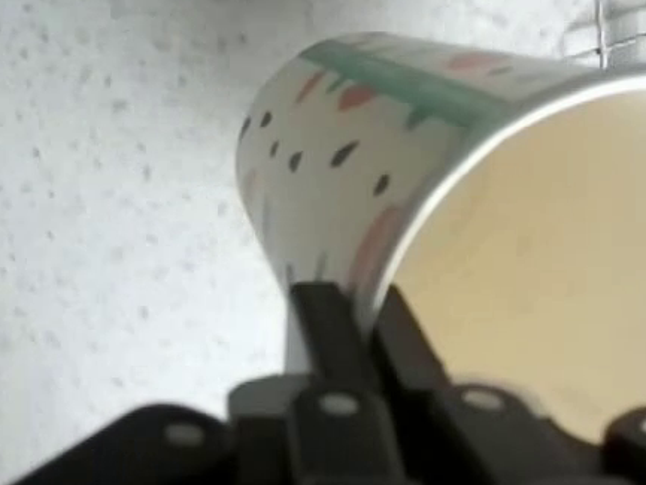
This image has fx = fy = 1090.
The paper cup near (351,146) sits 18.8 cm from the camera.
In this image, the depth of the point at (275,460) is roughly 12.5 cm.
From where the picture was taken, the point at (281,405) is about 13.7 cm away.
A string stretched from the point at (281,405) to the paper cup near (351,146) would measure 6.3 cm.
